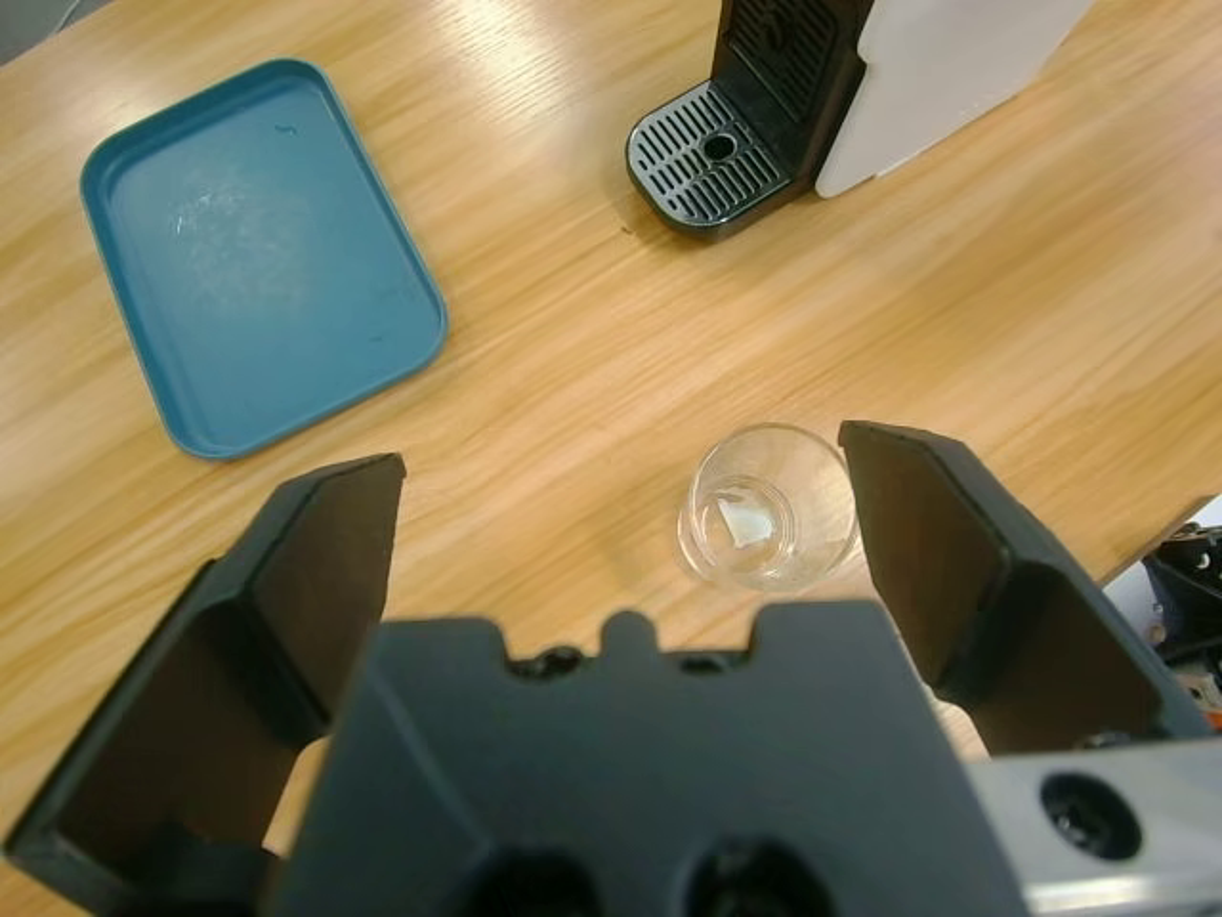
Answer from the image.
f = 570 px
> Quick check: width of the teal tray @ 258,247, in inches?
6.8
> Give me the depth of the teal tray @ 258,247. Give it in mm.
347
